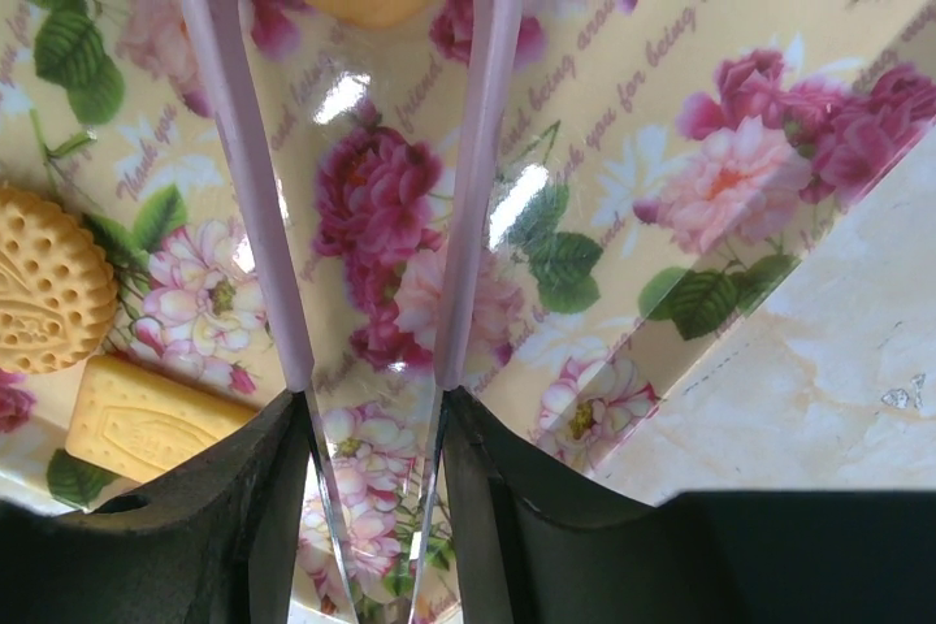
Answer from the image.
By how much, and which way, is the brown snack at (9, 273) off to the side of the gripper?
Left: 86 mm

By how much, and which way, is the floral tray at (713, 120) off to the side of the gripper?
Right: 75 mm

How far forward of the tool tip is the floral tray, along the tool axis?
32 mm

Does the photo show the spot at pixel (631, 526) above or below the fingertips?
Below

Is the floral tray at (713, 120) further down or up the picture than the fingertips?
Up

